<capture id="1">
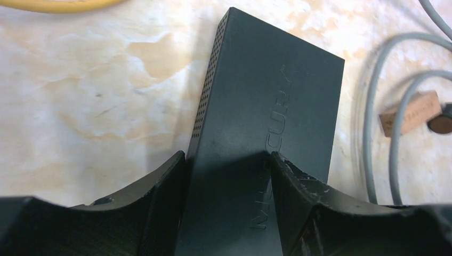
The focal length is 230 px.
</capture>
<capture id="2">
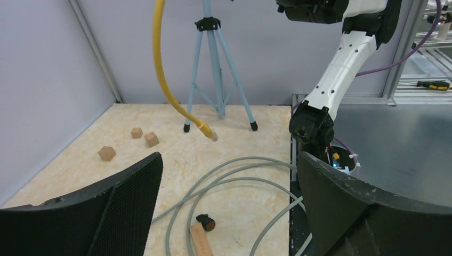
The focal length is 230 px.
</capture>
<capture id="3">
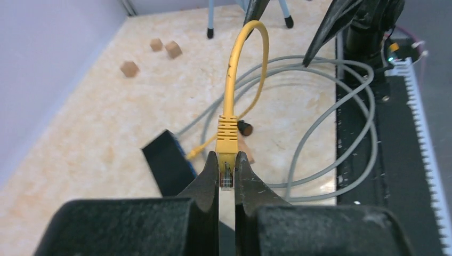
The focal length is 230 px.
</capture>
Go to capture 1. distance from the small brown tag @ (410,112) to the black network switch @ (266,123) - 17.4 cm.
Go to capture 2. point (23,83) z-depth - 64.2 cm.
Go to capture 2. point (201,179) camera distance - 56.5 cm.
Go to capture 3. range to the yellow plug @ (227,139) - 13.2 cm.
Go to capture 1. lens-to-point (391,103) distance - 23.8 cm.
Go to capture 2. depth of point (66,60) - 76.9 cm.
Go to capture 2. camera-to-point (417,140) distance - 57.9 cm.
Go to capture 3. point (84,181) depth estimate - 47.5 cm.
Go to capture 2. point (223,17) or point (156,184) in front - Point (156,184).
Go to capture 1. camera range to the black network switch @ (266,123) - 14.9 cm.
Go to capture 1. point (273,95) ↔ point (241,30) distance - 4.6 cm.
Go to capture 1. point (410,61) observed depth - 25.3 cm.
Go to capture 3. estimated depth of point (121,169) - 46.7 cm.
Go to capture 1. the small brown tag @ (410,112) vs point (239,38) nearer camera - Point (239,38).
